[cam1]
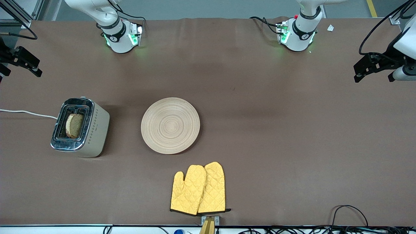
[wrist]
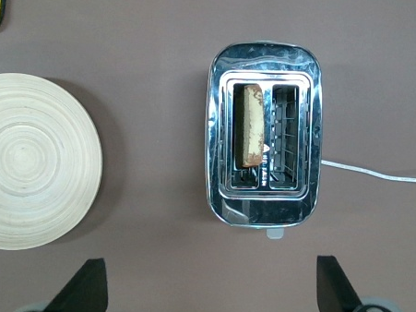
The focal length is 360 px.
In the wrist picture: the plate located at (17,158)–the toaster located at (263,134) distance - 463 millimeters
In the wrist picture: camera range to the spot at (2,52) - 658 millimeters
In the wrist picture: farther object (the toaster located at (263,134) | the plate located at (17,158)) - the plate
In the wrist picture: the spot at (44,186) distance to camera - 661 millimeters
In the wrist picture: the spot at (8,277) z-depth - 702 millimeters
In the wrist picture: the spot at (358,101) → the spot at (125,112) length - 427 millimeters
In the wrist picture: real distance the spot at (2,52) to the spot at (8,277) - 414 millimeters
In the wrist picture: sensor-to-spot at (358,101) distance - 631 millimeters
